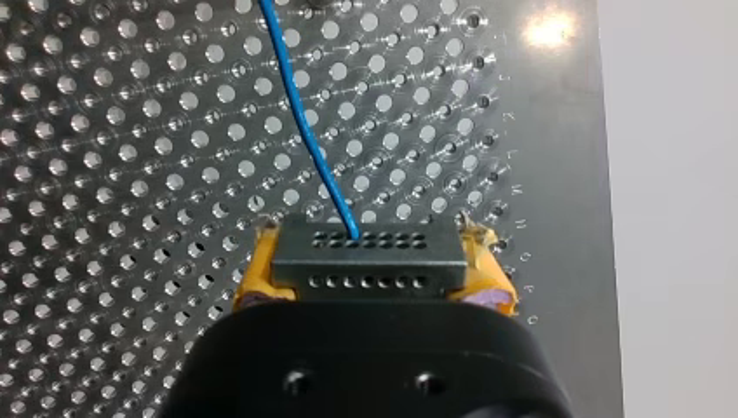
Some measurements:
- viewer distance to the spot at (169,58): 28 centimetres
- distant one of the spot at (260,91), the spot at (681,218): the spot at (681,218)
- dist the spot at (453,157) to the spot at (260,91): 12 centimetres
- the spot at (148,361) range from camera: 32 centimetres
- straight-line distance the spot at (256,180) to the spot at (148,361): 13 centimetres
